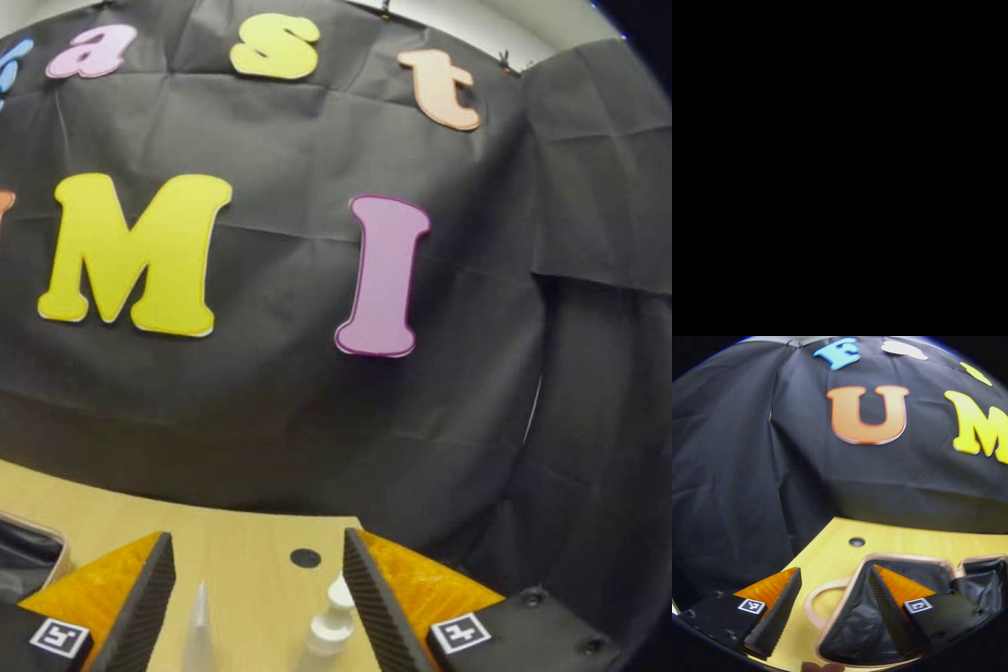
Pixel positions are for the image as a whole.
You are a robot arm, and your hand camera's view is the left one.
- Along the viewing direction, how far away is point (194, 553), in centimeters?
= 58.9
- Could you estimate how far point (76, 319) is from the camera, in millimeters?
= 708
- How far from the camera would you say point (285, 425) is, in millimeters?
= 800
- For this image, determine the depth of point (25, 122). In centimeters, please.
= 65.8
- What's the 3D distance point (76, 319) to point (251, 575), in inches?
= 25.5
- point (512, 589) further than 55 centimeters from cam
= Yes
